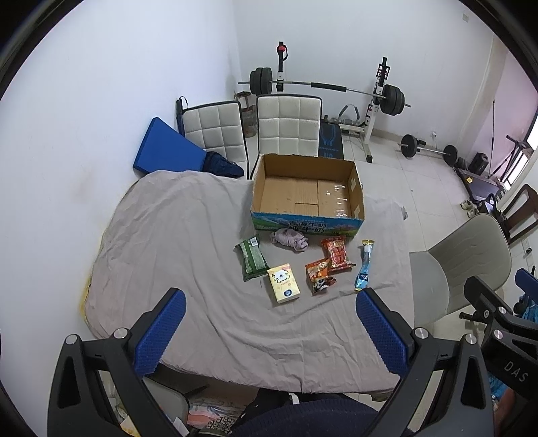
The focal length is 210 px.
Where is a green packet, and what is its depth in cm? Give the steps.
Position in the image: (251, 259)
Opposite edges: (244, 240), (257, 277)
Span in the image = sqrt((257 - 244)**2 + (277 - 240)**2) = 39 px
Real span ~ 10.8 cm
Depth = focal length * real span / span in the image = 210 * 10.8 / 39 = 58.2 cm
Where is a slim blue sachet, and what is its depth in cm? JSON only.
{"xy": [365, 266], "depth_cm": 54.5}
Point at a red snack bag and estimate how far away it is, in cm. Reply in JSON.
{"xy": [336, 254], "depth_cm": 56.8}
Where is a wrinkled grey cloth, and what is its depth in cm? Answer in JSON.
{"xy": [175, 242], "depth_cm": 59.9}
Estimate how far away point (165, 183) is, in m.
0.73
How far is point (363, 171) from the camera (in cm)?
172.6
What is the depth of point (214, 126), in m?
1.06
